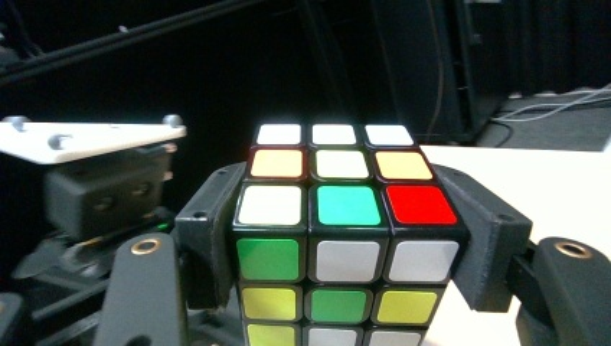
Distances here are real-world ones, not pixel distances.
From point (205,78) to point (131,180) it is 1040 mm.
The distance between the camera and point (241,242) comes out to 75 mm.
From the lens, point (447,107) is about 1525 mm away.
